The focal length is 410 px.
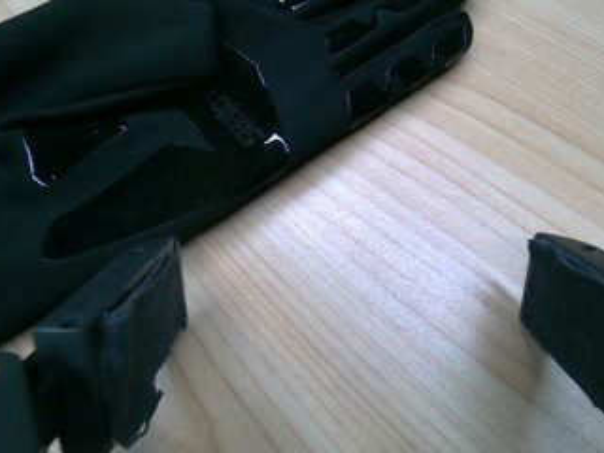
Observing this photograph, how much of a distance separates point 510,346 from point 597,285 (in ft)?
0.117

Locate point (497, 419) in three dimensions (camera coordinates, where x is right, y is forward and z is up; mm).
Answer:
(44, 91, -44)

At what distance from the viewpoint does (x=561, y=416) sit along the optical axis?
9.1cm

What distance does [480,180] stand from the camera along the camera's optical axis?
0.397ft

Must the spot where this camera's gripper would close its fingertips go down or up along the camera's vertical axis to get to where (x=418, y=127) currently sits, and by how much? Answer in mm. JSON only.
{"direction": "up", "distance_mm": 41}

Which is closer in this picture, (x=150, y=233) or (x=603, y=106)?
(x=150, y=233)

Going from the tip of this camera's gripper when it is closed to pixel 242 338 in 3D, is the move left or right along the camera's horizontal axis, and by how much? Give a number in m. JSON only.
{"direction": "left", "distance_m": 0.027}

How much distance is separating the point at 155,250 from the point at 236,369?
0.117 ft

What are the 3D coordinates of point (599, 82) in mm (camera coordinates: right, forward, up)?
(104, 139, 51)

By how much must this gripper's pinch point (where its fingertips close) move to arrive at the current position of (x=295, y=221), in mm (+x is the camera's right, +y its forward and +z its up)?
(-15, 4, 10)

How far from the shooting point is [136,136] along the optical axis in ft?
0.400

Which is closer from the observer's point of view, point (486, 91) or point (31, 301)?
point (31, 301)

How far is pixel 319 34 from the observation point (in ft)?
0.450

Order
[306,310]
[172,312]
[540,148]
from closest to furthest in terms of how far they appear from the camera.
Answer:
1. [172,312]
2. [306,310]
3. [540,148]

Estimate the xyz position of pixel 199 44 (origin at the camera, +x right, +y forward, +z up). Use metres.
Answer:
(-0.032, 0.130, 0.057)

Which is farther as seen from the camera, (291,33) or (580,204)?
(291,33)

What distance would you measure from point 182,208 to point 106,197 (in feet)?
0.069

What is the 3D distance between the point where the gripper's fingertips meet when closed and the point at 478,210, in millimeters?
40

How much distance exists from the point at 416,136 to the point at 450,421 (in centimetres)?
8.2

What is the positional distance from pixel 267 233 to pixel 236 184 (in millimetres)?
16

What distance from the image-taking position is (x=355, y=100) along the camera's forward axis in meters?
0.128

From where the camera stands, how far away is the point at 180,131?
0.123 metres

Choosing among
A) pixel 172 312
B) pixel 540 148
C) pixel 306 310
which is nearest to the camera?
pixel 172 312

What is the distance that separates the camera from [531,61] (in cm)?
14.5

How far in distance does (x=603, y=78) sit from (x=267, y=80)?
11.8cm

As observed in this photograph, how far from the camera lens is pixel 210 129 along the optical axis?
4.85 inches

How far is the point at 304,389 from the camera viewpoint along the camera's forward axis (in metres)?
0.095
